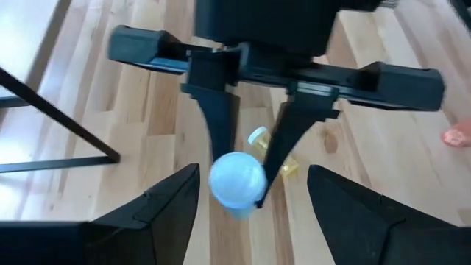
**If they were exactly equal in size, which would fill less of the frame: the yellow bottle at (259, 138) or the white cap at (238, 179)?**
the yellow bottle

**If you set aside whichever of the yellow bottle at (259, 138) and the white cap at (238, 179) is farther from the camera, is the yellow bottle at (259, 138) what remains?**
no

